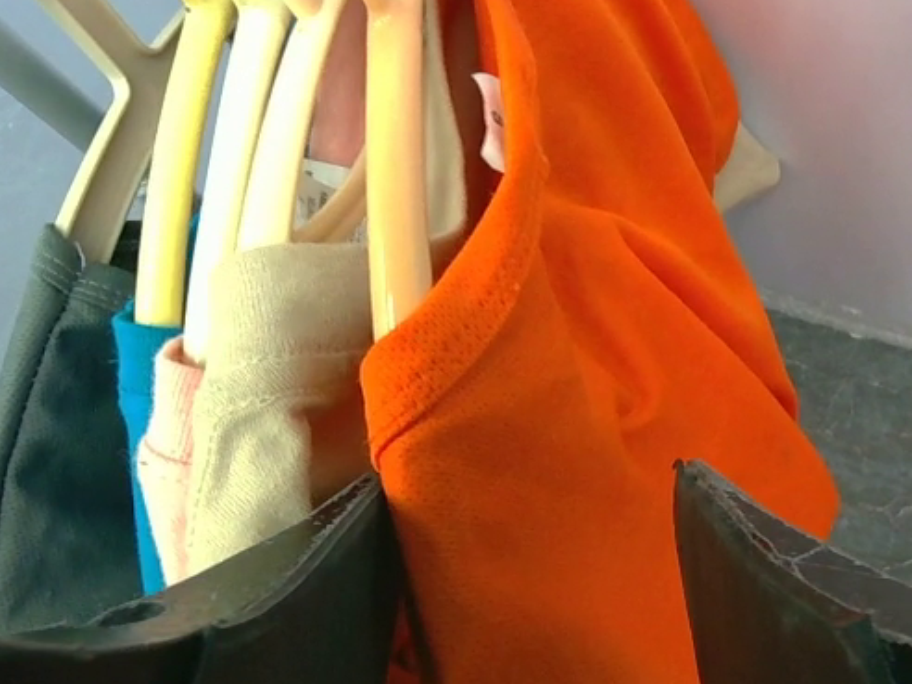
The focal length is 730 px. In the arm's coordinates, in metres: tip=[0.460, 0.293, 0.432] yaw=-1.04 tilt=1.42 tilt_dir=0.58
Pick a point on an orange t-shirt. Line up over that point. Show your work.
Orange t-shirt: at (586, 436)
Where the gripper would land: (539, 482)
Offset right in the picture ≈ 0.011 m
Offset up in the picture ≈ 0.009 m
Picture right, in the arm's axes = (cos(yaw), sin(yaw)) = (cos(-1.04), sin(-1.04)) = (0.506, -0.862)
Picture up, in the arm's axes = (-sin(yaw), cos(yaw)) = (0.862, 0.506)
Move = offset right × picture right + offset up × picture up = 0.011 × (0.506, -0.862) + 0.009 × (0.862, 0.506) = (0.013, -0.005) m
New position = tip + move = (0.460, 0.293) + (0.013, -0.005) = (0.473, 0.288) m
Length of the move = √(0.013² + (-0.005)²) = 0.014 m
Already lined up (within 0.02 m)? 0.014 < 0.02, so yes
